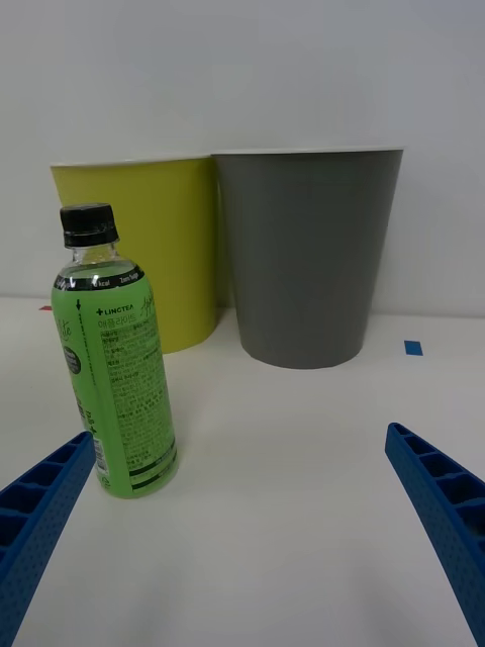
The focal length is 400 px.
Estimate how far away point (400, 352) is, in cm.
48.3
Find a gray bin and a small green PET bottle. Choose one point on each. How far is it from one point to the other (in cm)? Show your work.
Gray bin: pixel (305, 253), depth ≈ 39.0 cm
Small green PET bottle: pixel (105, 315), depth ≈ 23.2 cm
Offset across the image ≈ 15.8 cm
Depth offset = 39.0 - 23.2 = 15.8 cm
Straight-line distance = √(offset across the image² + depth offset²) = √(15.8² + 15.8²) = 22.3 cm
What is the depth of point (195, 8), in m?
0.482
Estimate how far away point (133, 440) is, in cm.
27.1
